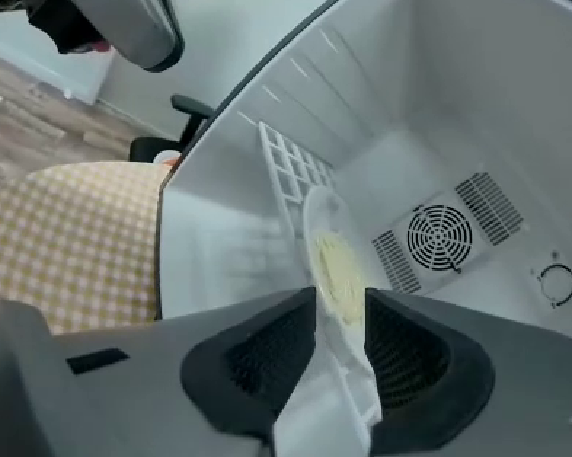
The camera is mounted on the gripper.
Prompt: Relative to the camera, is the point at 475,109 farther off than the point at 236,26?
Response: no

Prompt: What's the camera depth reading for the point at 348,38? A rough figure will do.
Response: 16 cm

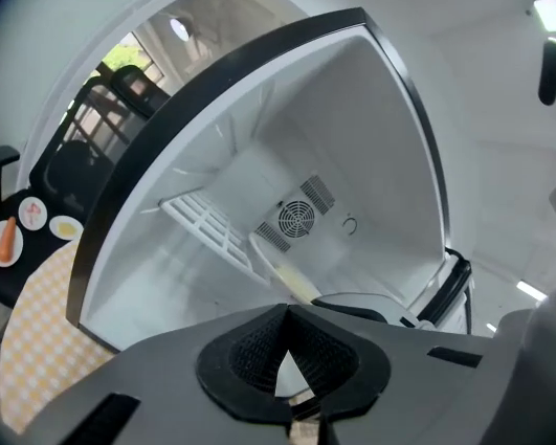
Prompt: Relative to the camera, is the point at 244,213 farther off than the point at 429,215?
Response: yes

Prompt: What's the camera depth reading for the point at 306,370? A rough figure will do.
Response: 8 cm

